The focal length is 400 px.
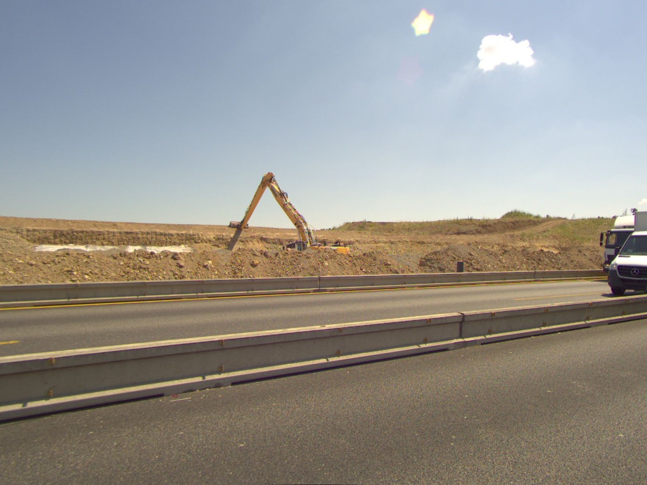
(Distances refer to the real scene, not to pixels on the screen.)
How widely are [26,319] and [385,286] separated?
1010 cm

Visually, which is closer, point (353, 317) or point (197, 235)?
point (353, 317)

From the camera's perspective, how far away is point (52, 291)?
367 inches

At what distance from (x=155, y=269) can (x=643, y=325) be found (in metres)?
15.3

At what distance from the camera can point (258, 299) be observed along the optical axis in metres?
10.2

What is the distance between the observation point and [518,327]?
6871 millimetres

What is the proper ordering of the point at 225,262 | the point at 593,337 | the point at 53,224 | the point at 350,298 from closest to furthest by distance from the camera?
the point at 593,337
the point at 350,298
the point at 225,262
the point at 53,224

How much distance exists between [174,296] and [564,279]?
1725cm

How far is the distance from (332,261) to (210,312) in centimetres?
1159

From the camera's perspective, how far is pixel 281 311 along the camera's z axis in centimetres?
872

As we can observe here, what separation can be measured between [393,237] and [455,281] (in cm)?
3619

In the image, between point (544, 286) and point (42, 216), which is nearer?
point (544, 286)

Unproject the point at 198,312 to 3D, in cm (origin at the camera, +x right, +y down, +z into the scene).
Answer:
(-257, 138, 813)

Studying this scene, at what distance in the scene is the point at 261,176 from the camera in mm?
37798

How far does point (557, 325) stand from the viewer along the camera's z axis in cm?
754

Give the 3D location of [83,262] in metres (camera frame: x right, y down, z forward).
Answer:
(-9.08, 0.71, 14.95)

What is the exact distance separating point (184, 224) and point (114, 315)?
33431 millimetres

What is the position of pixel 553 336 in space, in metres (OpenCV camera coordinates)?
(3.82, 1.50, 6.65)

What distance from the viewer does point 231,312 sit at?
841 centimetres

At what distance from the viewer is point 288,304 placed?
978 cm

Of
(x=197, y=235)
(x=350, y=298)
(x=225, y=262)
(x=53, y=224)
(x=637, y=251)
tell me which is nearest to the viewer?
(x=350, y=298)

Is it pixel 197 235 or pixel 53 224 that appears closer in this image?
pixel 53 224

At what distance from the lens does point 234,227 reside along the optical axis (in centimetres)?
4216
